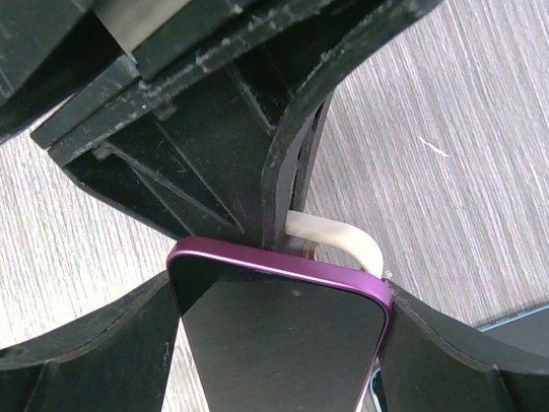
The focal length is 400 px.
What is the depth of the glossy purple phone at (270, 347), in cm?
14.2
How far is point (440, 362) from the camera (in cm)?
8.4
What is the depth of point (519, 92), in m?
0.28
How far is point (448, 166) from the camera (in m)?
0.27
